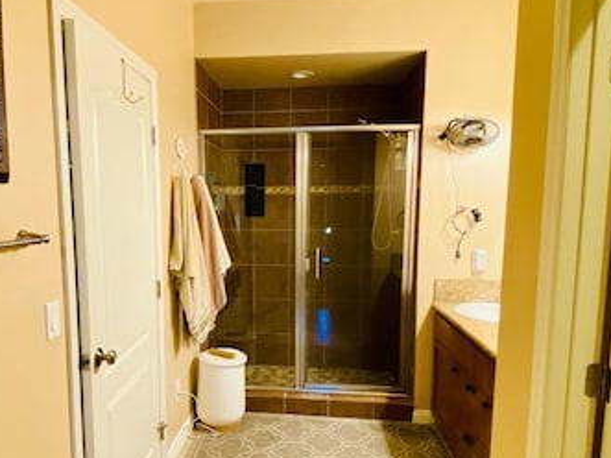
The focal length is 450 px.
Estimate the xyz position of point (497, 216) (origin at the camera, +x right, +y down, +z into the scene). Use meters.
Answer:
(1.20, -0.06, 3.07)

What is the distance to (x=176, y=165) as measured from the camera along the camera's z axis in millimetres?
2631

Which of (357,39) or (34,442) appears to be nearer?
(34,442)

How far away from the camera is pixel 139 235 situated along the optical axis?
200 cm

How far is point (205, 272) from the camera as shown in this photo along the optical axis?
107 inches

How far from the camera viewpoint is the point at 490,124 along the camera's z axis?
3015mm

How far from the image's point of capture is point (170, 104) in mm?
2535

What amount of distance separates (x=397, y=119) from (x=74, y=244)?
295 centimetres

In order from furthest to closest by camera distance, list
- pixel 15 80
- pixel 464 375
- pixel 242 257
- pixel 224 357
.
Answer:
pixel 242 257 > pixel 224 357 > pixel 464 375 > pixel 15 80

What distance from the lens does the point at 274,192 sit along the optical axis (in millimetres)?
3792

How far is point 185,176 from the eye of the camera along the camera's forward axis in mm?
2662

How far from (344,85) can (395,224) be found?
125 centimetres

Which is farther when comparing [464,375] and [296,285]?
[296,285]

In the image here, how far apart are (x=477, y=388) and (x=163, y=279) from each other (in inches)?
66.0

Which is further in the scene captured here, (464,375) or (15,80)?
(464,375)

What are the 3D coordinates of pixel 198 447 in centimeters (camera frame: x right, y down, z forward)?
(-67, 134, 260)

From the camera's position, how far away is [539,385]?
4.01 feet

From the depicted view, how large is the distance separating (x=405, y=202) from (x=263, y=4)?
1.59 meters

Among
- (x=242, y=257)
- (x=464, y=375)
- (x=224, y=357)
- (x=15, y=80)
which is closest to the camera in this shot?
(x=15, y=80)

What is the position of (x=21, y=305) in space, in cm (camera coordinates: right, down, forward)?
(-80, 22, 116)

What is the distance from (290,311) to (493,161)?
1851 millimetres

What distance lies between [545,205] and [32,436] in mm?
1544

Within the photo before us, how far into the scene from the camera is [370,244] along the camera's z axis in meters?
3.77
